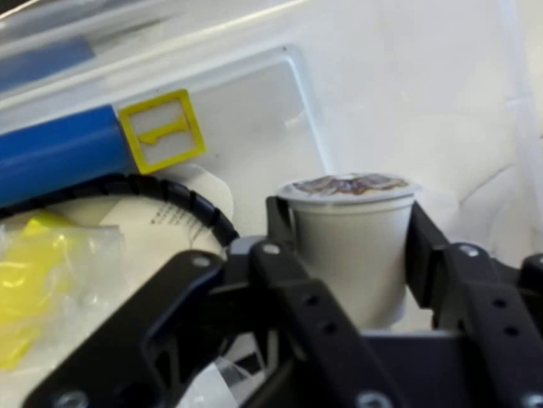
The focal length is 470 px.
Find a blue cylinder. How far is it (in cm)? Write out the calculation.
Pixel: (57, 153)
Edges: (36, 125), (55, 190)
Size in the image = √((55 − 36)² + (190 − 125)²) = 68 px
Physical size ≈ 2.9 cm
Distance = focal length × physical size ÷ size in the image = 470 × 2.9 ÷ 68 = 20.0 cm
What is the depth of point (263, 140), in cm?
24.7
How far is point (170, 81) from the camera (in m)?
0.229
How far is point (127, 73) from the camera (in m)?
0.222
